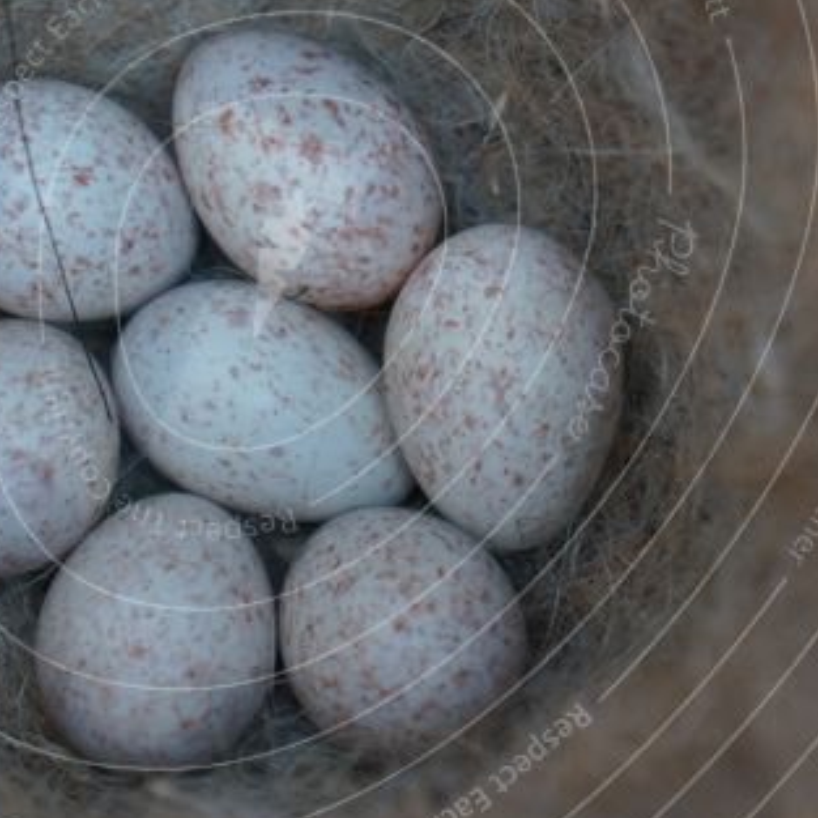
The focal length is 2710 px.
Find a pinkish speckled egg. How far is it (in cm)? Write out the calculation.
Pixel: (503, 382)
Edges: (492, 226), (516, 547)
Size in pixels = √((516 - 492)² + (547 - 226)²) = 322 px
Actual size ≈ 1.7 cm
Depth = focal length · actual size / size in pixels = 2710 · 1.7 / 322 = 14.3 cm
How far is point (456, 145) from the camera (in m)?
0.154
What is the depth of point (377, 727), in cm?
14.1
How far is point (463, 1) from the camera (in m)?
0.152
